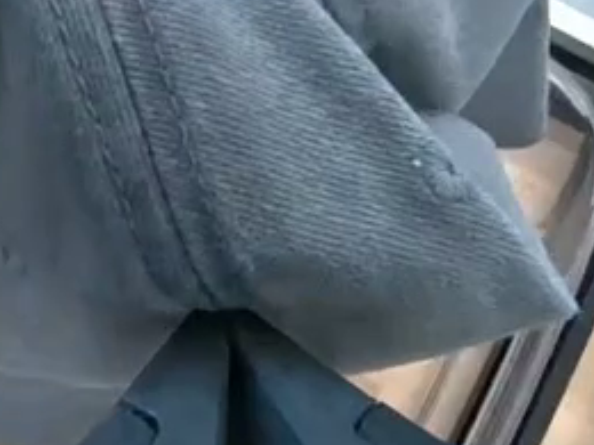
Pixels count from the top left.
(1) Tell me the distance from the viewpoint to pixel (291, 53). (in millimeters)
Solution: 105 mm from the camera.
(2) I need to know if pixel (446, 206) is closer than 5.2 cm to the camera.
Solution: No.
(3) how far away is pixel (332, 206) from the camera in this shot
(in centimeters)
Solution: Pixel (332, 206) sits about 10.4 cm away.
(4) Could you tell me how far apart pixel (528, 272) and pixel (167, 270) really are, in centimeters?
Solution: Around 5.2 cm, point to point.
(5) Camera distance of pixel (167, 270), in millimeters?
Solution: Approximately 102 mm.
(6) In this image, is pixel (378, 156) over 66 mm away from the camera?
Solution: Yes.
